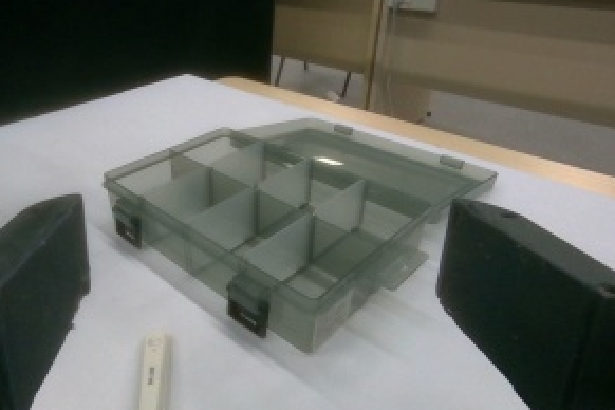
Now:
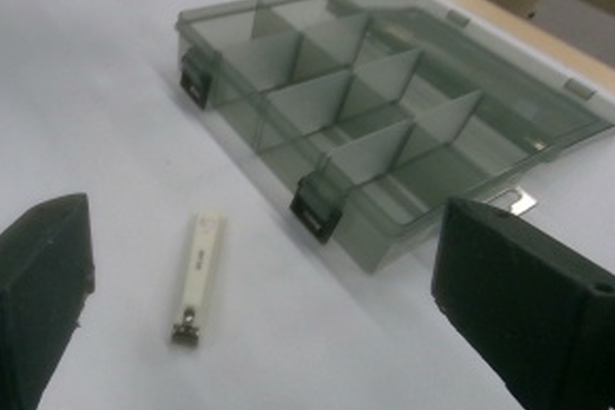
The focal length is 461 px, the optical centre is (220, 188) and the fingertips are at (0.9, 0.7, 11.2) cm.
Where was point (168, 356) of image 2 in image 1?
out of view
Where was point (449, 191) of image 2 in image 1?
[353, 263]
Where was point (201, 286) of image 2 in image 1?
[155, 398]
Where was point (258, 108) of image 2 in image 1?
[183, 235]
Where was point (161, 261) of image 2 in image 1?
[117, 387]
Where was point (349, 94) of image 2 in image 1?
[260, 207]
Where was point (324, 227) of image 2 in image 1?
[259, 321]
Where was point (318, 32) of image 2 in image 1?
[224, 164]
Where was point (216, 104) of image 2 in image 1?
[150, 241]
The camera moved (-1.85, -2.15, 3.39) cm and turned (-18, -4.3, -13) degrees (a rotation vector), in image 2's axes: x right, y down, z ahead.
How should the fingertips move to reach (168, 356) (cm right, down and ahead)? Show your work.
Same point in image 1: out of view, so can't triangulate
Depth by eye ≈ 18.6 cm
Right of the camera = (x - centre x) × depth / focal length = (168 - 220) × 18.6 / 461 = -2.1 cm
Down from the camera = (y - centre y) × depth / focal length = (356 - 188) × 18.6 / 461 = 6.8 cm
Offset = (right, down, depth) - fingertips = (-2.1, 6.8, 18.6) - (0.9, 0.7, 11.2) = (-3.0, 6.1, 7.4) cm
Is that point where the fingertips would close? no
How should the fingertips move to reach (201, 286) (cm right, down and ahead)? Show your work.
Same point in image 1: (155, 398)
Lens distortion: small
Corrected for the turn = (155, 398) rotated by (18, 4.3, 13) degrees = (168, 226)
Disparity in y = 226 - 286 = -60 px
Pixels from centre = 226 - 188 = 38 px
Depth = (focal length × move down - pixels from centre × move ahead) / disparity = (461 × (-2.15) - 38 × 3.39) / (-60) = (-991.15 - 128.82) / (-60) = -1119.97 / (-60) = 18.7 cm
Right of the camera = (x - centre x) × depth / focal length = (201 - 220) × 18.7 / 461 = -0.8 cm
Down from the camera = (y - centre y) × depth / focal length = (286 - 188) × 18.7 / 461 = 4.0 cm
Offset = (right, down, depth) - fingertips = (-0.8, 4.0, 18.7) - (0.9, 0.7, 11.2) = (-1.7, 3.3, 7.5) cm
Is that point where the fingertips would close? no
